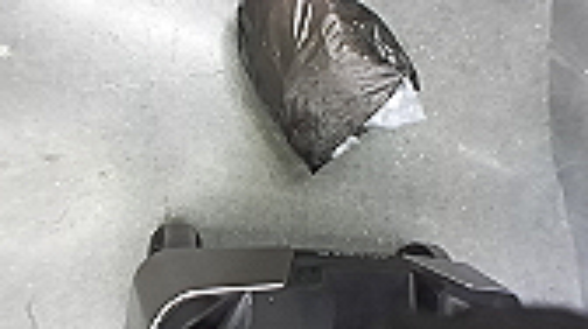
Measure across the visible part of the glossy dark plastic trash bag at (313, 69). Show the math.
True span ≈ 24.3 cm
Edges: (259, 97), (387, 31)
Apparent span = √((387 − 259)² + (97 − 31)²) = 144 px
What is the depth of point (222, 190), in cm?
63.9
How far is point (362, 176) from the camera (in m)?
0.785
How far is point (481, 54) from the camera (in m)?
0.939
